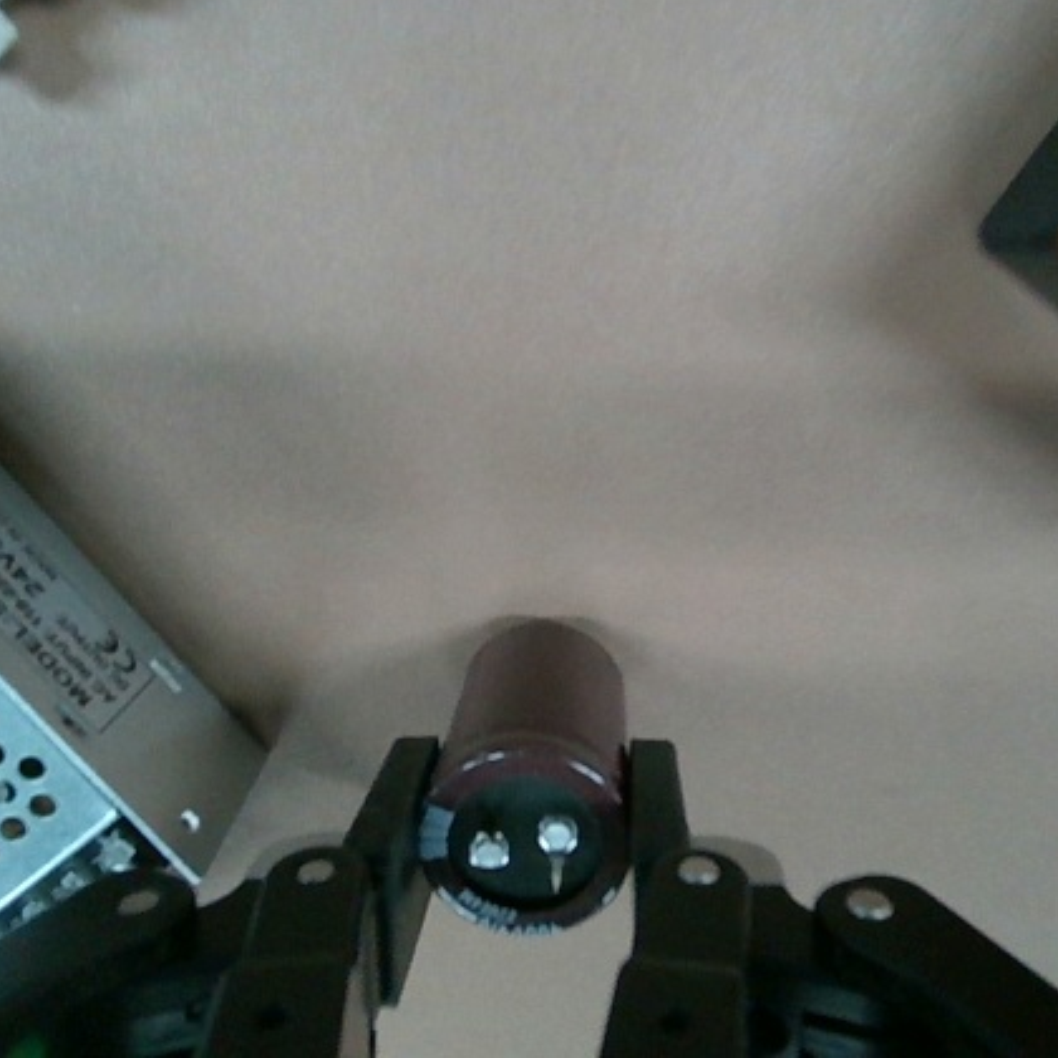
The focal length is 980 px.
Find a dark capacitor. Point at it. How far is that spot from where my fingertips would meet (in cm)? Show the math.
Where the fingertips would meet: at (531, 833), depth ≈ 16.4 cm
Dark capacitor: at (527, 769), depth ≈ 13.3 cm
Ahead = object depth − fingertip depth = 13.3 − 16.4 = -3.1 cm
Right of the fingertips ≈ 0.2 cm
Down from the fingertips ≈ -2.1 cm
Total distance = √(ahead² + right² + down²) = √((-3.1)² + 0.2² + (-2.1)²) = 3.7 cm
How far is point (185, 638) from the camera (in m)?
0.179
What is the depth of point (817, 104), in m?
0.166
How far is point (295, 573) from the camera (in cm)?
17.8
